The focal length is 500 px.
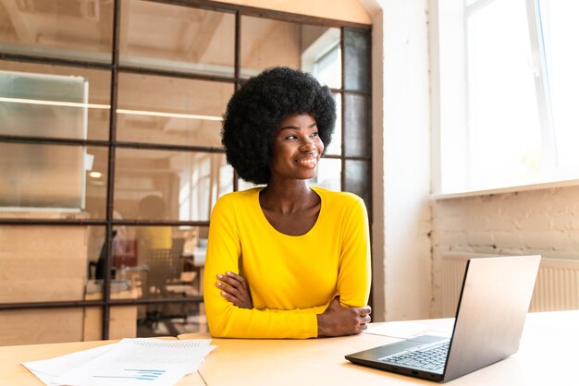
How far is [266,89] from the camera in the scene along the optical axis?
180 centimetres

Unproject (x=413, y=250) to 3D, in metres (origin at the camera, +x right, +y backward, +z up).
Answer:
(0.79, -3.20, -0.37)

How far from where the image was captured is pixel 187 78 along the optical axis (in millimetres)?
2914

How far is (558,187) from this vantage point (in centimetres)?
231

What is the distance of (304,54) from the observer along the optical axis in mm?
3193

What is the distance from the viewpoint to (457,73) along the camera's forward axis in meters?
3.24

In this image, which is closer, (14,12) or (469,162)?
(14,12)

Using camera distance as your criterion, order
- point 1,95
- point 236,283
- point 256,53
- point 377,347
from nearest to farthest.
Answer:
point 377,347 → point 236,283 → point 1,95 → point 256,53

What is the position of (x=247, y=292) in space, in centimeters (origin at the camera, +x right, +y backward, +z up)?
(-14, -162, -32)

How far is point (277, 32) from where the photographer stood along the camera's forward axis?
3.14 metres

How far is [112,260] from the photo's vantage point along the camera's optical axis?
8.80ft

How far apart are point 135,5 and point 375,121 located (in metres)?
1.61

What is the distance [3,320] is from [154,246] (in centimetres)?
81

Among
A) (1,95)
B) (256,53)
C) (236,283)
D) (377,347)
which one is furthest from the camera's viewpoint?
(256,53)

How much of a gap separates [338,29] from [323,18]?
126 millimetres

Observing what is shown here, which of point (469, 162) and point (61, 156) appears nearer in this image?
point (61, 156)

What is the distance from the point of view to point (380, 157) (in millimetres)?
3193

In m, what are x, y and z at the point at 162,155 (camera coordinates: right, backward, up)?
(-0.72, -2.83, 0.21)

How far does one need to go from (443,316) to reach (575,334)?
6.18 ft

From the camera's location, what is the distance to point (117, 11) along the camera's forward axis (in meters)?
2.78

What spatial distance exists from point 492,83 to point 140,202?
7.19 ft

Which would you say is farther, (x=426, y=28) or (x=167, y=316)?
(x=426, y=28)

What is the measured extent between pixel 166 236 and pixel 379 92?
161 centimetres
